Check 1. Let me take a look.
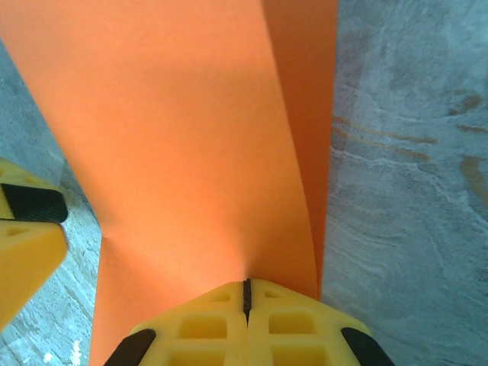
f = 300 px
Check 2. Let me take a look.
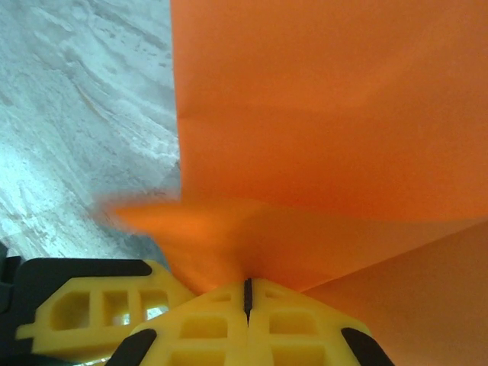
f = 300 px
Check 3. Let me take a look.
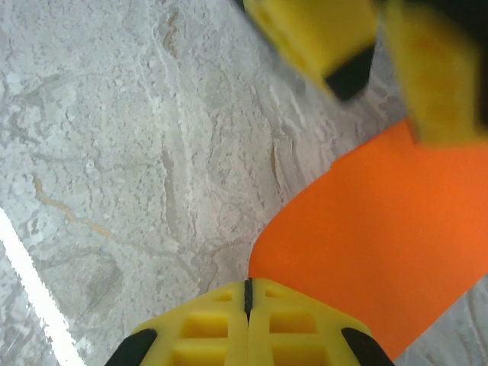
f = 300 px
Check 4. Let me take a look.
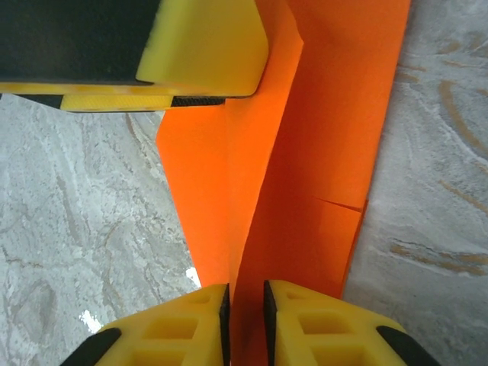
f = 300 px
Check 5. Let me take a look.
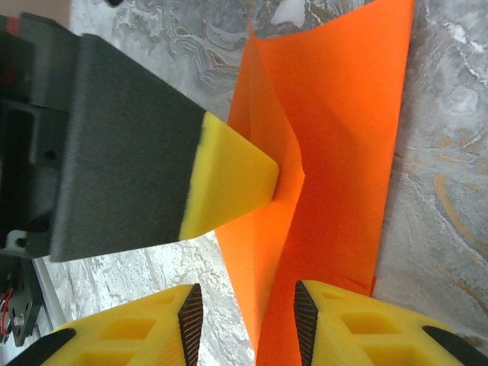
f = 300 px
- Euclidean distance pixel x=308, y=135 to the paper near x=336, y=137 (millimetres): 12
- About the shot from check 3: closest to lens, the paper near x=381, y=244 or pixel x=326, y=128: paper near x=381, y=244
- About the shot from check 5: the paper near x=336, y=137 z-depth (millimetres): 119
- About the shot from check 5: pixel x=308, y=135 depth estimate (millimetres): 127
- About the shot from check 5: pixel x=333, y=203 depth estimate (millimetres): 117
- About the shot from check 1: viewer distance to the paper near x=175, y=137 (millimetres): 94
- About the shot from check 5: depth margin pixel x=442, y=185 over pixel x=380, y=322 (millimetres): 28
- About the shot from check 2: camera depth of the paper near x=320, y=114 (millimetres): 74
